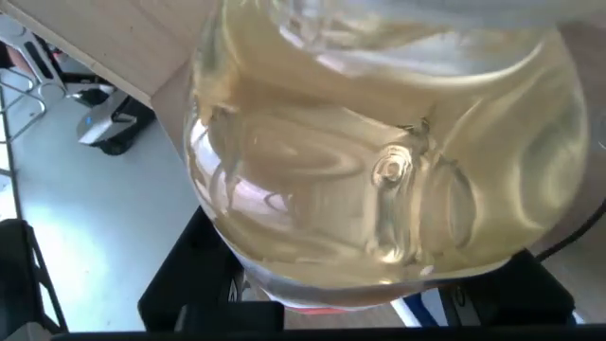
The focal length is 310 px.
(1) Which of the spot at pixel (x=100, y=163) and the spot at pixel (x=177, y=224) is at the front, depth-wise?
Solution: The spot at pixel (x=177, y=224)
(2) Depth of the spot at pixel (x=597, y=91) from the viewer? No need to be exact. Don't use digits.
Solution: Thirty-one centimetres
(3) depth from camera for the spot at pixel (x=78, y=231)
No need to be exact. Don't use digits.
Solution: One hundred sixty-three centimetres
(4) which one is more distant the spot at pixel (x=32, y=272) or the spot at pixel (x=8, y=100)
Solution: The spot at pixel (x=8, y=100)
